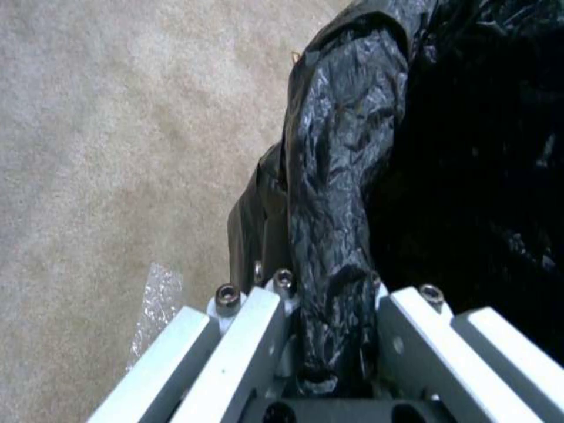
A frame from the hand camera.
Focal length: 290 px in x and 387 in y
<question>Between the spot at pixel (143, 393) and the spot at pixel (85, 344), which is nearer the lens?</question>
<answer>The spot at pixel (143, 393)</answer>
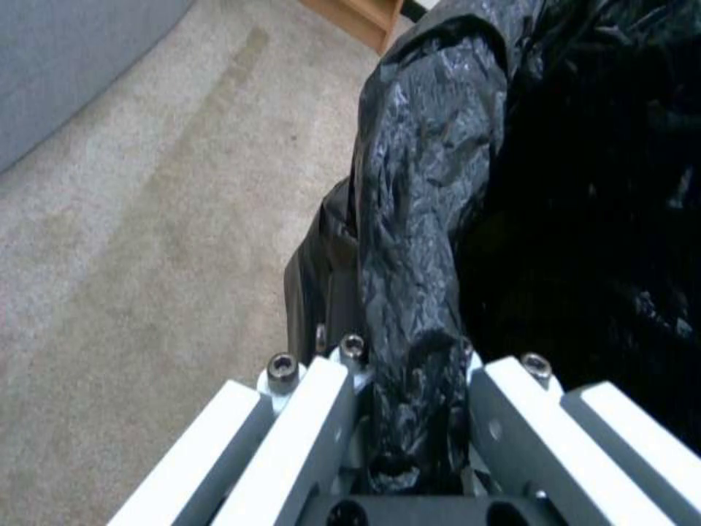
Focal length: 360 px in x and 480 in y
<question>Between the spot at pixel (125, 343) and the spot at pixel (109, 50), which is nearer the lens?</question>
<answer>The spot at pixel (125, 343)</answer>
